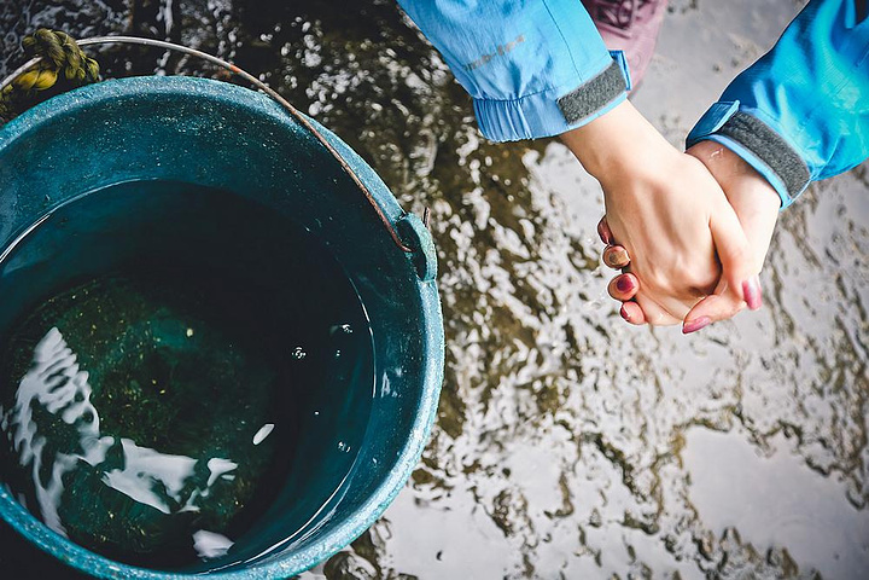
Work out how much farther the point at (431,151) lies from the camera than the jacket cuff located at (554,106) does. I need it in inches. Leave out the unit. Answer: 13.8
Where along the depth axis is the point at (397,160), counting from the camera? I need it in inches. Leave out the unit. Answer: 44.3
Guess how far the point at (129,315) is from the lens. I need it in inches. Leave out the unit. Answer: 36.5
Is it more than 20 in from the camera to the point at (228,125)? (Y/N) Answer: Y
